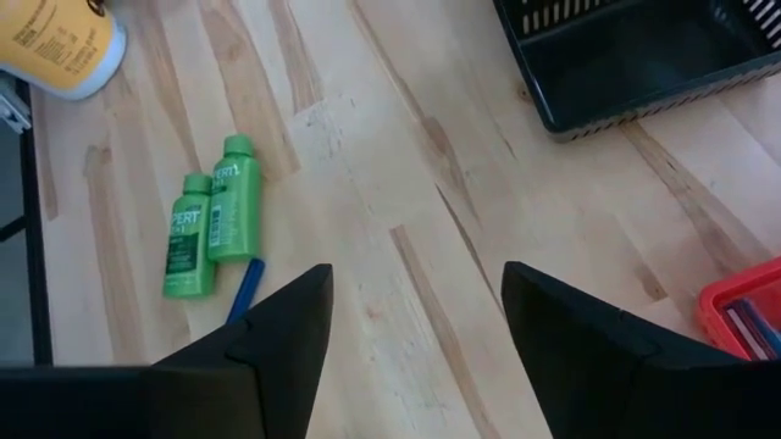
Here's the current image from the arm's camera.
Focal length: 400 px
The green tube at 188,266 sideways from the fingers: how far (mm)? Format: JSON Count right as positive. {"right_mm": -158}
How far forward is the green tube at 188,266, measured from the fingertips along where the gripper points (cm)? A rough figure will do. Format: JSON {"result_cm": 16}
